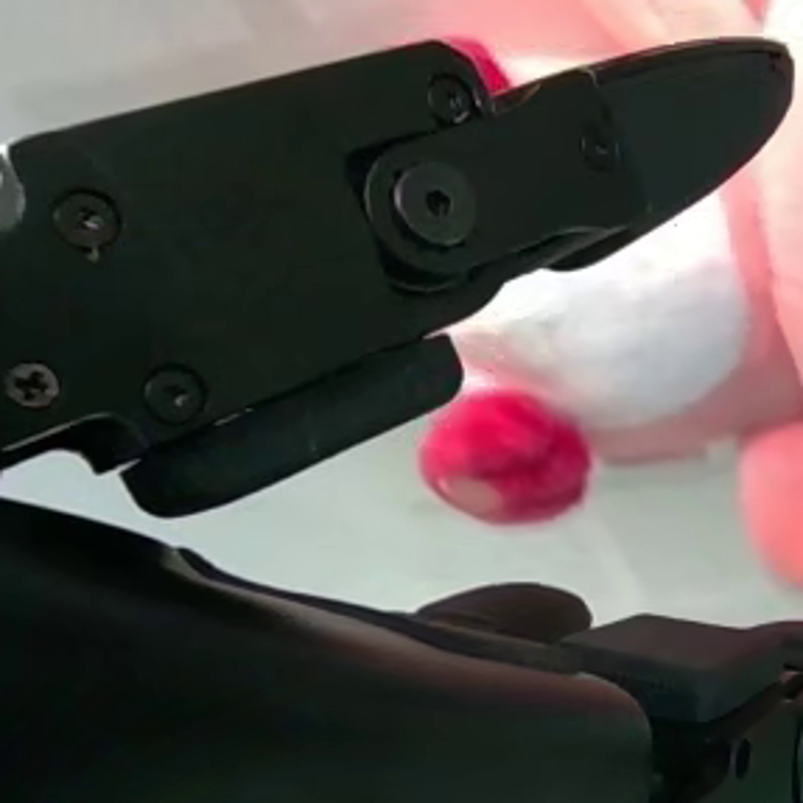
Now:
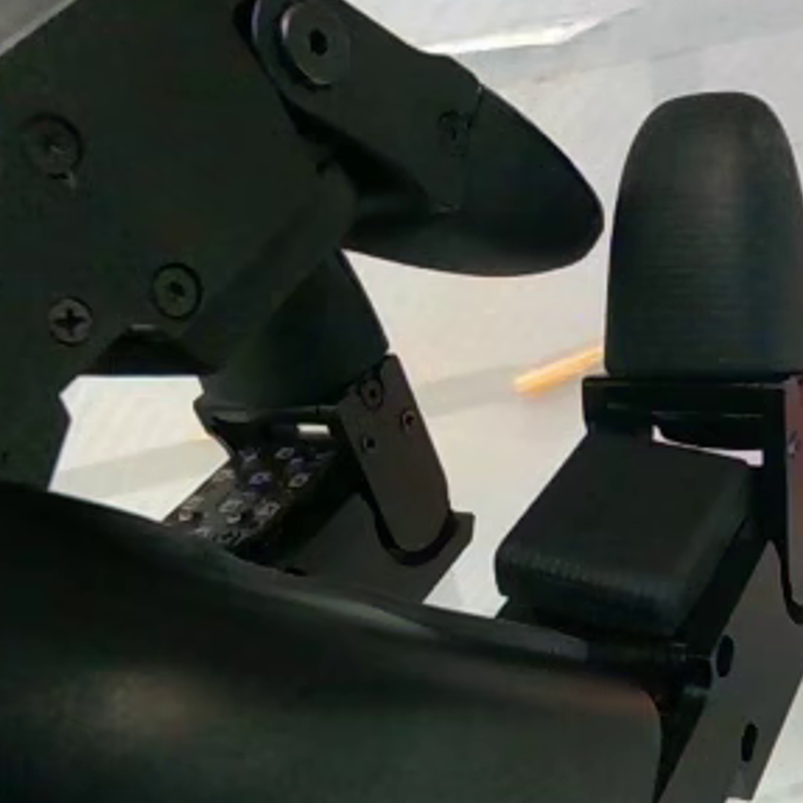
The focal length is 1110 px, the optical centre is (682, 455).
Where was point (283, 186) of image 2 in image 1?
on the gripper
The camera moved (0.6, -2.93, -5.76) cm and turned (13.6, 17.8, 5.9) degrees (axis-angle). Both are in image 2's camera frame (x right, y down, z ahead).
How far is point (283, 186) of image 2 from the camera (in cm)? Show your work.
In image 1: it moves with the camera, so can't triangulate
Estimated depth ≈ 8.7 cm
